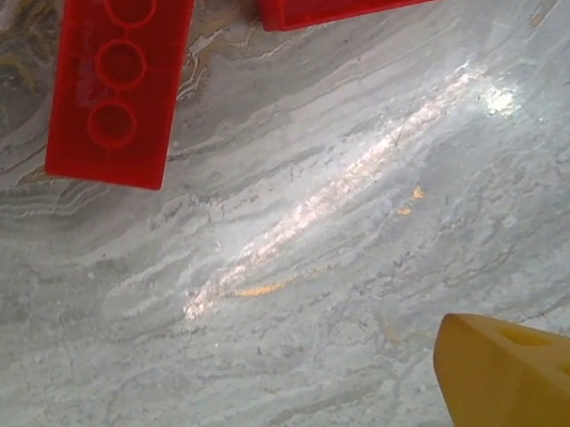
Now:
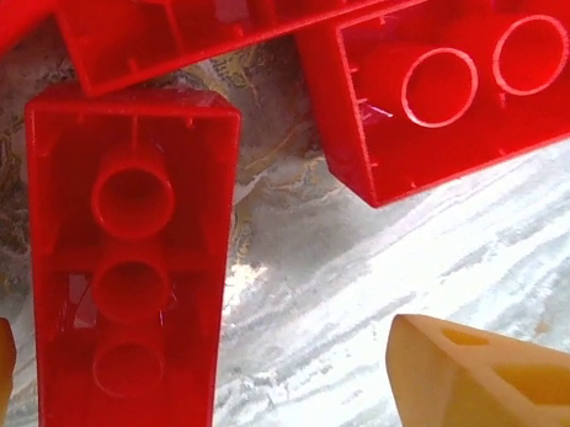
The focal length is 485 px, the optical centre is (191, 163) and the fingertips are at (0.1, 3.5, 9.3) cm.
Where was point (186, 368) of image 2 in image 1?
[149, 134]
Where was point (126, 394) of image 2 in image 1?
[107, 141]
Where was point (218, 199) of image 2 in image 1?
[182, 9]
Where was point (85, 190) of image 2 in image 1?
out of view
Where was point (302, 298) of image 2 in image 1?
[239, 134]
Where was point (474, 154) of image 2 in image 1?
[350, 5]
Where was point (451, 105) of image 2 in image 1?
out of view
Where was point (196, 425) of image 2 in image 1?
[150, 177]
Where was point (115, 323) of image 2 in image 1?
[108, 88]
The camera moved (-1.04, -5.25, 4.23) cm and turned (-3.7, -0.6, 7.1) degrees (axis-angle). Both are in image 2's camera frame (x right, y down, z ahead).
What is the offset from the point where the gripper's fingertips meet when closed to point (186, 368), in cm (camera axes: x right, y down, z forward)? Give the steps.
Match in image 1: (149, 134)
Lens distortion: small
Corrected for the turn = (149, 134) rotated by (3.7, 0.6, -7.1) degrees = (149, 108)
Parallax in y = 108 − 368 = -260 px
Pixels from centre = 108 − 163 = -55 px
Depth = (focal length × move down − pixels from centre × move ahead) / parallax = (485 × (-5.25) − (-55) × 4.23) / (-260) = (-2546.25 − (-232.65)) / (-260) = -2313.6 / (-260) = 8.9 cm
Right of the camera = (x − centre x) × depth / focal length = (186 − 191) × 8.9 / 485 = -0.1 cm
Down from the camera = (y − centre y) × depth / focal length = (368 − 163) × 8.9 / 485 = 3.8 cm
Offset = (right, down, depth) − fingertips = (-0.1, 3.8, 8.9) − (0.1, 3.5, 9.3) = (-0.2, 0.3, -0.4) cm
Is that point where the fingertips would close? yes
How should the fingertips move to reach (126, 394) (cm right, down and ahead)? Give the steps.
Match in image 1: (107, 141)
Lens distortion: small
Corrected for the turn = (107, 141) rotated by (3.7, 0.6, -7.1) degrees = (108, 120)
Parallax in y = 120 − 394 = -274 px
Pixels from centre = 120 − 163 = -43 px
Depth = (focal length × move down − pixels from centre × move ahead) / parallax = (485 × (-5.25) − (-43) × 4.23) / (-274) = (-2546.25 − (-181.89)) / (-274) = -2364.36 / (-274) = 8.6 cm
Right of the camera = (x − centre x) × depth / focal length = (126 − 191) × 8.6 / 485 = -1.2 cm
Down from the camera = (y − centre y) × depth / focal length = (394 − 163) × 8.6 / 485 = 4.1 cm
Offset = (right, down, depth) − fingertips = (-1.2, 4.1, 8.6) − (0.1, 3.5, 9.3) = (-1.3, 0.6, -0.7) cm
Is that point where the fingertips would close? yes
